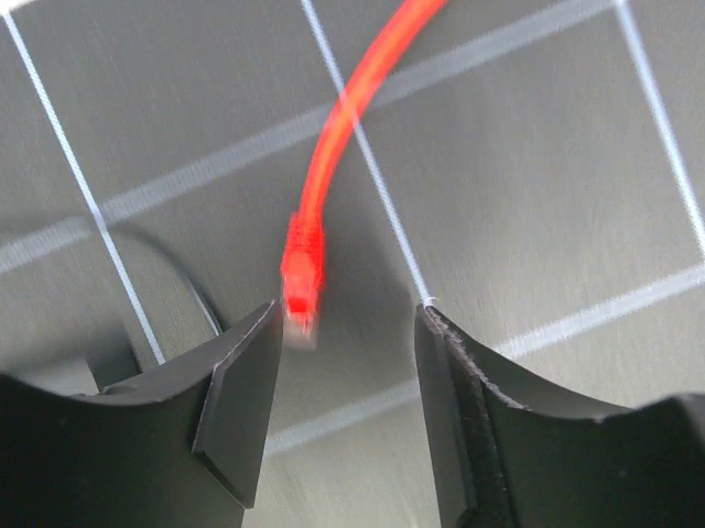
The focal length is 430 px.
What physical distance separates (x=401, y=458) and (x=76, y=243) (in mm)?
148

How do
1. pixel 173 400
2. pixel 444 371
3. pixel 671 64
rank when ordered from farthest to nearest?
pixel 671 64
pixel 444 371
pixel 173 400

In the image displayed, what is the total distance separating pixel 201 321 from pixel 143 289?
0.025 meters

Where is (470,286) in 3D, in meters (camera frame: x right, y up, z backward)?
(0.043, -0.009, -0.160)

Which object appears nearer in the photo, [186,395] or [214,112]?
[186,395]

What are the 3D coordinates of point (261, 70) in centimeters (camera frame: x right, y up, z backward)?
(-3.3, 7.0, -15.5)

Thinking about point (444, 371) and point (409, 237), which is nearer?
point (444, 371)

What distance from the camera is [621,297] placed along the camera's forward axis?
6.30 inches

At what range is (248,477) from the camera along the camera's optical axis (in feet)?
0.349

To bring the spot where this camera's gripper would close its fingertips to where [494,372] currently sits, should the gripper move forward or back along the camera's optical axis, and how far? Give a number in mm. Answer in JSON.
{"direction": "back", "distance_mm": 60}

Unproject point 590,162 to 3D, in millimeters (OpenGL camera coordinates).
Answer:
(86, 37, -156)

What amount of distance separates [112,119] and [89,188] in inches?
1.06

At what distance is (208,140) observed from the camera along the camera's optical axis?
0.157 meters

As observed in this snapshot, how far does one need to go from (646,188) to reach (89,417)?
180mm

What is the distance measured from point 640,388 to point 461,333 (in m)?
0.098

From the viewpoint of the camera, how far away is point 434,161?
15.7 cm

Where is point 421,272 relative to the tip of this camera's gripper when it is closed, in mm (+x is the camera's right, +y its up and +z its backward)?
(28, 15, -11)

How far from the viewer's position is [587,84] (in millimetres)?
153

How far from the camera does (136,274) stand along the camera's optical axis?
0.530ft

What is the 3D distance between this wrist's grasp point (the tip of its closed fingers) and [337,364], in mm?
25

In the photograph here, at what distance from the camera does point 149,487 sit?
6.1 cm

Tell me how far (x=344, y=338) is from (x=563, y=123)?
0.112 m

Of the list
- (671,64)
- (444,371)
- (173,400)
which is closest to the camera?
(173,400)

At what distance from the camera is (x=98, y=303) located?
162 mm

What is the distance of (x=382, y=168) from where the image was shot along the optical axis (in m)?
0.157

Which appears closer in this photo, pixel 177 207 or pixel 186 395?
pixel 186 395

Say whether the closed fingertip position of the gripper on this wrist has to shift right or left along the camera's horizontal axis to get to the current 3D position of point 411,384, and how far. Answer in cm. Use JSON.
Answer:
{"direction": "right", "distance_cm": 2.5}
